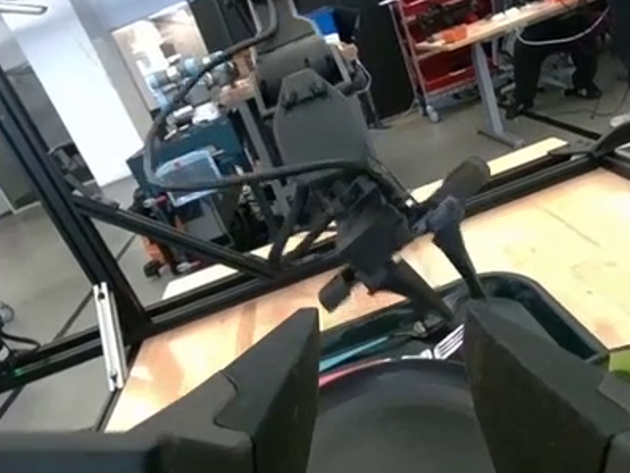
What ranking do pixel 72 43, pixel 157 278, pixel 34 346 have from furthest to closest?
1. pixel 72 43
2. pixel 157 278
3. pixel 34 346

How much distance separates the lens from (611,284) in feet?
1.512

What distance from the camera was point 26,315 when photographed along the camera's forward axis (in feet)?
9.449

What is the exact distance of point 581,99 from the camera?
2766 mm

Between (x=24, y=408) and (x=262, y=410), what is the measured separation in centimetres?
242.8

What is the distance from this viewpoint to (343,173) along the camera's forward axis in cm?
36.4

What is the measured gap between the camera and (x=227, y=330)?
64.1 cm

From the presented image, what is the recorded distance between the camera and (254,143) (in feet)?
7.380

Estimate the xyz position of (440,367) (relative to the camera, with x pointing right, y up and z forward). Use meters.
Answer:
(0.104, -0.108, 0.419)

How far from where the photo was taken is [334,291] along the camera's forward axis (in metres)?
0.438

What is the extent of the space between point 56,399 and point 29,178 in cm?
178.6

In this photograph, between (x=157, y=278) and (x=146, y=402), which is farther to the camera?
(x=157, y=278)

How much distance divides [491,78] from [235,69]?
1.322 meters

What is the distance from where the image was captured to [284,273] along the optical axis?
0.686m

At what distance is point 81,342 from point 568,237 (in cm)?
64.7

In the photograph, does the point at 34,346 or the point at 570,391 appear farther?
the point at 34,346

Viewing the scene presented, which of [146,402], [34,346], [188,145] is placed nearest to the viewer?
[146,402]

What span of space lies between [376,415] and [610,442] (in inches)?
15.13

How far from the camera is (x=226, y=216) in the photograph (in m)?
2.373

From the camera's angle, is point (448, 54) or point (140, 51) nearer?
point (448, 54)

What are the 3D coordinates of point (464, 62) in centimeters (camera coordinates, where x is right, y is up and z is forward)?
(91.1, 106.0, 308.1)

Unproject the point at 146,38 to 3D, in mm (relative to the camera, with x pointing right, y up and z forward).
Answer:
(-1247, 1470, 3859)

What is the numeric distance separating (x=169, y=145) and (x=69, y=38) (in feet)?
7.537
